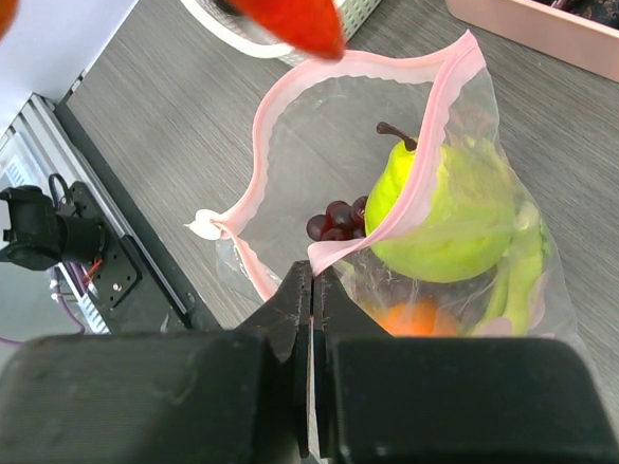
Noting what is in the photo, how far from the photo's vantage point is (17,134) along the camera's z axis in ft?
2.33

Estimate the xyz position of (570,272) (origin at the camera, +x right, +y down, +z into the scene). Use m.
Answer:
(0.228, 0.035, 0.353)

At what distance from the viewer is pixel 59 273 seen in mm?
631

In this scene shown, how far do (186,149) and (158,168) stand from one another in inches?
2.09

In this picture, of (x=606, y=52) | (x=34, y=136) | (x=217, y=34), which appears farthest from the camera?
(x=34, y=136)

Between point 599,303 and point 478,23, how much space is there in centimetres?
28.4

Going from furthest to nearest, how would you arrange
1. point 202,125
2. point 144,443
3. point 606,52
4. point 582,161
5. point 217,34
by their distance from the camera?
point 202,125 > point 217,34 > point 582,161 > point 606,52 > point 144,443

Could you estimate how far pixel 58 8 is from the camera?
63.5 cm

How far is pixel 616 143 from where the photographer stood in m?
0.35

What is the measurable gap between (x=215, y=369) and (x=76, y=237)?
591 millimetres

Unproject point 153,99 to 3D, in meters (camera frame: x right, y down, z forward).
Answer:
(-0.220, -0.187, 0.587)

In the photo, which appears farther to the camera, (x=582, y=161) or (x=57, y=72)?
(x=57, y=72)

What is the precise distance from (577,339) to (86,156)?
690mm

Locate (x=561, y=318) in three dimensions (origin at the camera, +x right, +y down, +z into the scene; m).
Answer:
(0.218, 0.075, 0.351)

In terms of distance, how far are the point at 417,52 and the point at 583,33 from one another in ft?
0.54

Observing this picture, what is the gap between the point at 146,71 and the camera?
60.1cm

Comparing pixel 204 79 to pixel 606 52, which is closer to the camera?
pixel 606 52

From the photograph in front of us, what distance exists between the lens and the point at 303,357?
7.6cm

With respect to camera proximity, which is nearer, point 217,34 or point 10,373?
point 10,373

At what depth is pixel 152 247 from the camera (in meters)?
0.56

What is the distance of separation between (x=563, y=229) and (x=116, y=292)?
53.3 centimetres

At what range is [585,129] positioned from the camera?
359 millimetres

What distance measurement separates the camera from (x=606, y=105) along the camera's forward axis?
0.35 m
